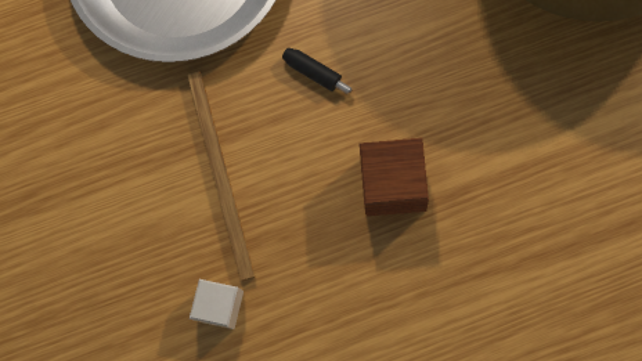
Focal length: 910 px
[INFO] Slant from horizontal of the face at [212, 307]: 0°
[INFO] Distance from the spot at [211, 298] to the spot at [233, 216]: 6 centimetres
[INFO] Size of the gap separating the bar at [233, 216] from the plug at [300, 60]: 5 centimetres
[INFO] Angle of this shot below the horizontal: 76°
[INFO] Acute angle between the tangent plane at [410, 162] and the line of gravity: 90°
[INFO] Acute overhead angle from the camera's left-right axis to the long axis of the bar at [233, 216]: 74°
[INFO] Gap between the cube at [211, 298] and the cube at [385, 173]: 9 centimetres
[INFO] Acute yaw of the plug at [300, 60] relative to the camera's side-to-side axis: 33°
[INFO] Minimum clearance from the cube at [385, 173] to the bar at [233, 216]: 8 centimetres
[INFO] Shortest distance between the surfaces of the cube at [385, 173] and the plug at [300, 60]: 4 centimetres
